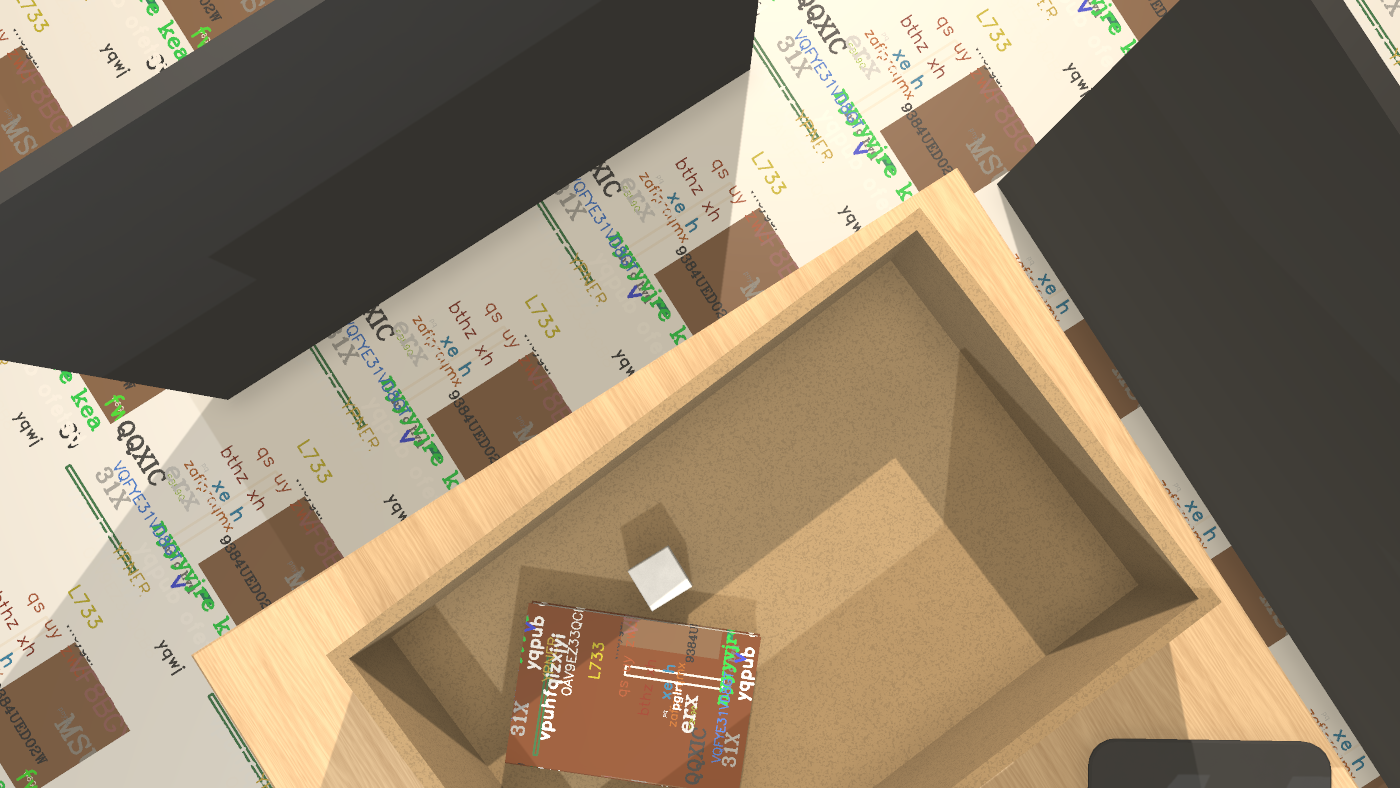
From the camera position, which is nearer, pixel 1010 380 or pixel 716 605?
pixel 1010 380

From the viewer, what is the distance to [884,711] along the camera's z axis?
70.41 inches

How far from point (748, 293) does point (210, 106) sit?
1286 millimetres

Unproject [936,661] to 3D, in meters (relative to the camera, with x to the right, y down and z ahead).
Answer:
(0.216, 0.244, 1.790)

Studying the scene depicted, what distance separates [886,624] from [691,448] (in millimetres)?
240

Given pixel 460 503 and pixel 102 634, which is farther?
pixel 102 634

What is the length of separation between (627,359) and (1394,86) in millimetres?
1420

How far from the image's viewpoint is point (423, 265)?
2.640m

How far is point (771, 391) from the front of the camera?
1.802 metres

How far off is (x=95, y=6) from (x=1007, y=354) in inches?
65.01

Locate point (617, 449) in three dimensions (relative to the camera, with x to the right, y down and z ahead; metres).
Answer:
(-0.067, 0.045, 1.582)

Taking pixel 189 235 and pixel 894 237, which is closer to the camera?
pixel 894 237

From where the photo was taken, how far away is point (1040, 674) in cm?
173.2

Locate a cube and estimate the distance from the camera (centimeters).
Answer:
(660, 578), 175.2 centimeters

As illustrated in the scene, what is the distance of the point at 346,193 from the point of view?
6.624 feet

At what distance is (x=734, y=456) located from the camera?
1799 millimetres

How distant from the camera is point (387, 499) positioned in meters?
2.701

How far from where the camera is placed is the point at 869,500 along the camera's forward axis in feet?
5.896
